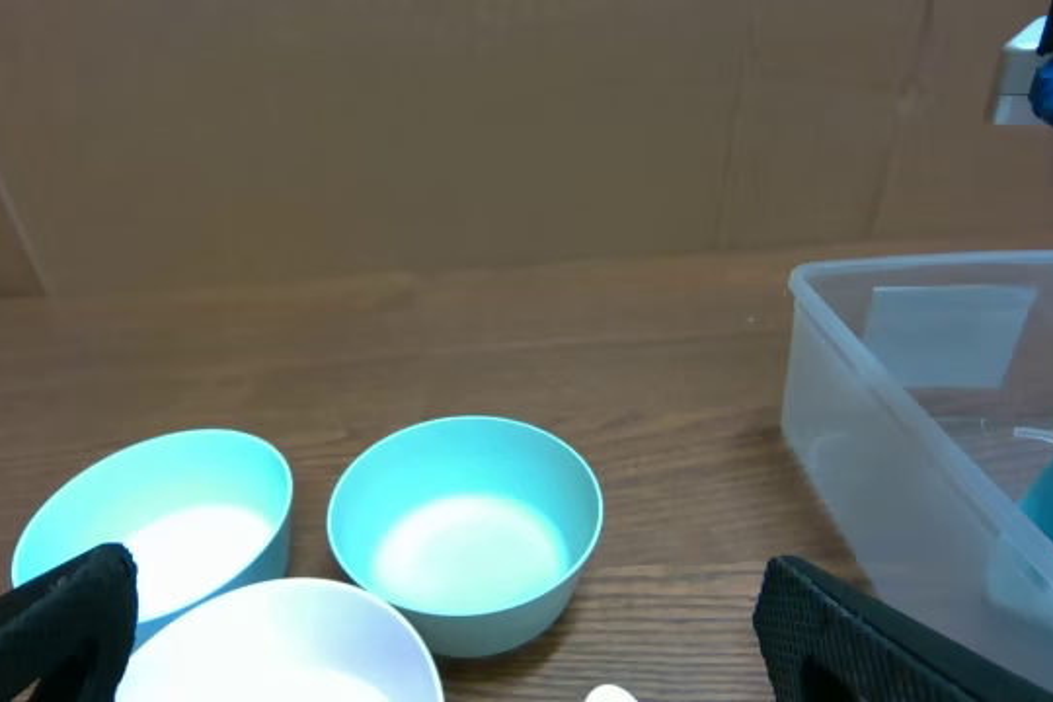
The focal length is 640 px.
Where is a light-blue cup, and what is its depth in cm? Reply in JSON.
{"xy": [465, 506], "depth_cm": 33.2}
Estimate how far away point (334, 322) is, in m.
0.537
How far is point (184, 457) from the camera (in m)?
0.333
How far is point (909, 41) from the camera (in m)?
0.509
